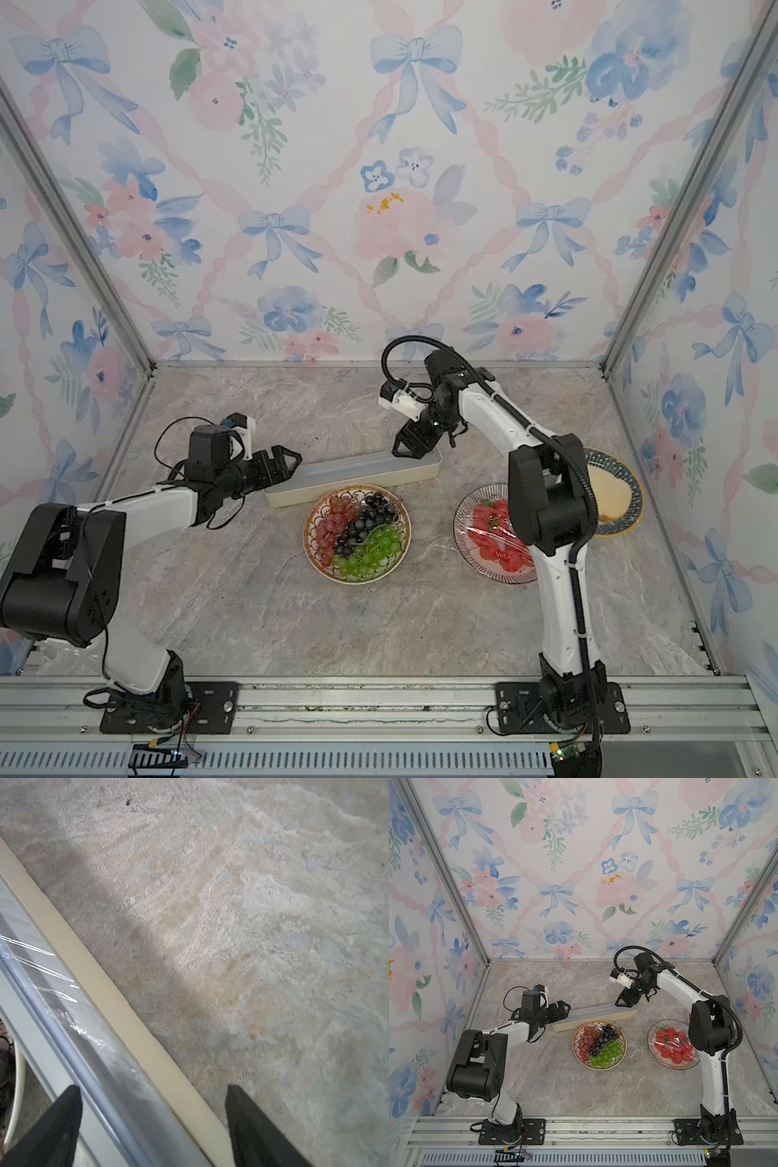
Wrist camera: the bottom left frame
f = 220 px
The camera's distance to the surface at x=324, y=1001 comes out to 17.7 centimetres.
In terms of distance to the camera, between the surface at x=134, y=832 and the surface at x=179, y=1073 the larger belongs to the surface at x=134, y=832.
Of the two, the surface at x=351, y=987 and the surface at x=34, y=1065, the one nearest the camera is the surface at x=34, y=1065.
The depth of the surface at x=108, y=902 is 17.8 centimetres.
A straight line from the surface at x=34, y=1065 to the surface at x=341, y=901 would be 23.2 centimetres long.
